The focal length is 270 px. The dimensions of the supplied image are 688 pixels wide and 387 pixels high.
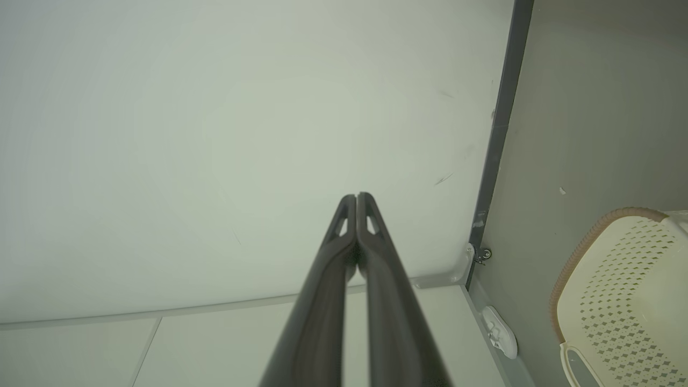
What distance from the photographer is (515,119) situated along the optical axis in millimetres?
659

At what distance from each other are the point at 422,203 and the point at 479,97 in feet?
1.09

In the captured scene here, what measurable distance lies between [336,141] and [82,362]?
1073 mm

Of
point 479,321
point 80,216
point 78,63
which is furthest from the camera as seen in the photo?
point 479,321

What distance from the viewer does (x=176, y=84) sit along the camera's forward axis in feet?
1.82

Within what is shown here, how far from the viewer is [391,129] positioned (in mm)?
669

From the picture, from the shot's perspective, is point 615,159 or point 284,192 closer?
point 615,159

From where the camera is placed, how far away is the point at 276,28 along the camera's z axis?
0.52m

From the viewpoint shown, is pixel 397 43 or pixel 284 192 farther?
pixel 284 192

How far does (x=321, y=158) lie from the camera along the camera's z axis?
694 millimetres

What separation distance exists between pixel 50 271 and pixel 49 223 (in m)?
0.23

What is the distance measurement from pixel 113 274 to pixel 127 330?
0.699ft

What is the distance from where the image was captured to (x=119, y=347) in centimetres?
84.1

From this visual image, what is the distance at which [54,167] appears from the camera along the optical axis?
2.037ft

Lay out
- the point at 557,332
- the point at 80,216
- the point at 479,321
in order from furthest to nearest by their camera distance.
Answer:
the point at 479,321 → the point at 80,216 → the point at 557,332

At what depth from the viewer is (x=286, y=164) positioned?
0.69 metres

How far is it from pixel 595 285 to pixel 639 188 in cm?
16.6

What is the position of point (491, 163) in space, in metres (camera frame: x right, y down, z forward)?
(0.425, -0.082, 0.754)

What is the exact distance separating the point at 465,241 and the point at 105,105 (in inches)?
42.54

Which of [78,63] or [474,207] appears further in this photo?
[474,207]

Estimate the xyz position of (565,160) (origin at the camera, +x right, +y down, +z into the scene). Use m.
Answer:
(0.453, -0.064, 0.528)

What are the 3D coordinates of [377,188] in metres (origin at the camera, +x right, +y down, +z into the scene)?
(0.100, -0.008, 0.766)

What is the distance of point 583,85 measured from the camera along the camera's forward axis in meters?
0.46
